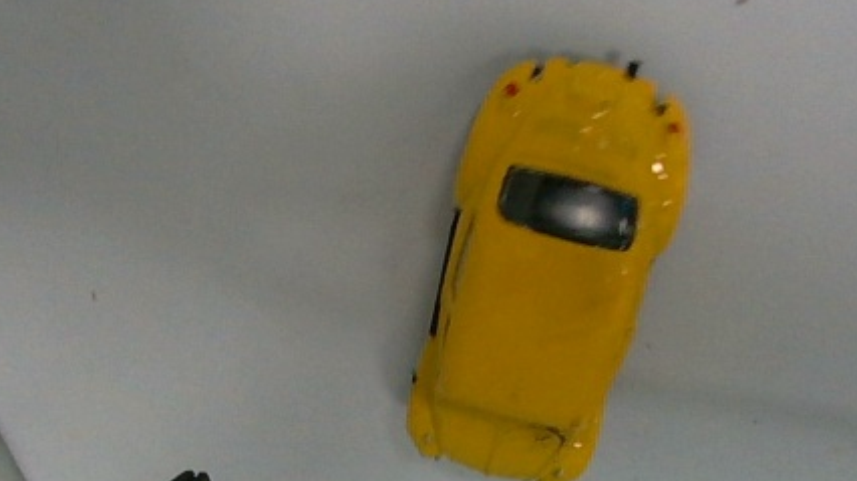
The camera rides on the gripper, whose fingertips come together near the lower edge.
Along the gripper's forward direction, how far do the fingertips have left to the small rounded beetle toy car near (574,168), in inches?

2.7 inches ahead.

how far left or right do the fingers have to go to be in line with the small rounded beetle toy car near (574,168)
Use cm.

Looks like 1.5 centimetres to the right.

